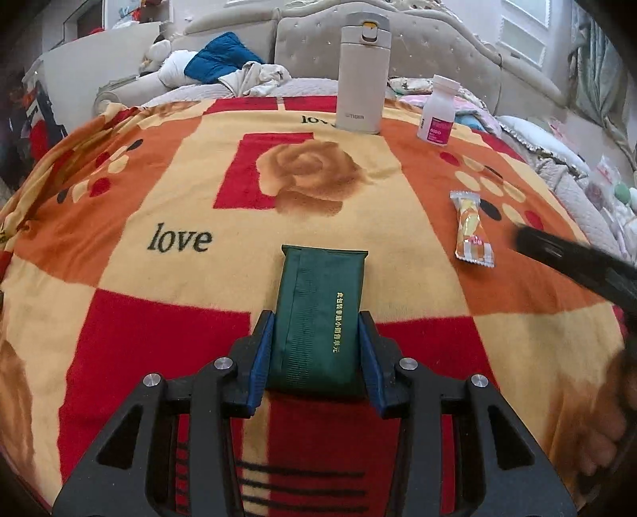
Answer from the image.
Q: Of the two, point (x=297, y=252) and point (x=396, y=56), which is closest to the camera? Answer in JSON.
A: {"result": "point (x=297, y=252)"}
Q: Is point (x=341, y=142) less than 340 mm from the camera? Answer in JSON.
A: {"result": true}
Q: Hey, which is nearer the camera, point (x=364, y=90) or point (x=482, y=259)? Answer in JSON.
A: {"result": "point (x=482, y=259)"}
